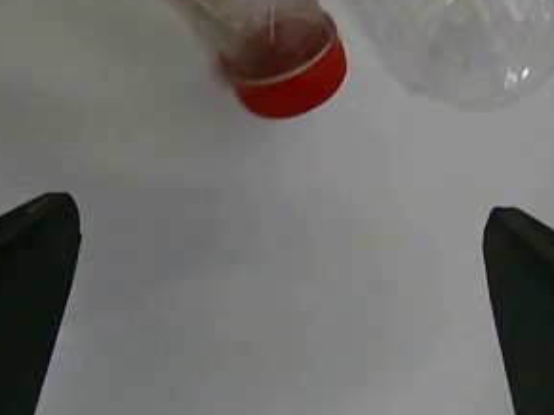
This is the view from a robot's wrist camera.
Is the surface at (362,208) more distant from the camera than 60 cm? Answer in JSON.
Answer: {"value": false}
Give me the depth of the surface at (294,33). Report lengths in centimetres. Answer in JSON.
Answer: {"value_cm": 23.7}
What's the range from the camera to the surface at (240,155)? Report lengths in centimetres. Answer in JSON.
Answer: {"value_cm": 27.6}
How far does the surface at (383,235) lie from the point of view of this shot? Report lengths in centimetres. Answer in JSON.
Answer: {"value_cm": 33.4}
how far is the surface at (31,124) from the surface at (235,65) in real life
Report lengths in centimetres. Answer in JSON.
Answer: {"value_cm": 6.6}
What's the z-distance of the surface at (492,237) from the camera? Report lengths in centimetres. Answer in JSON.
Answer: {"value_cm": 14.3}
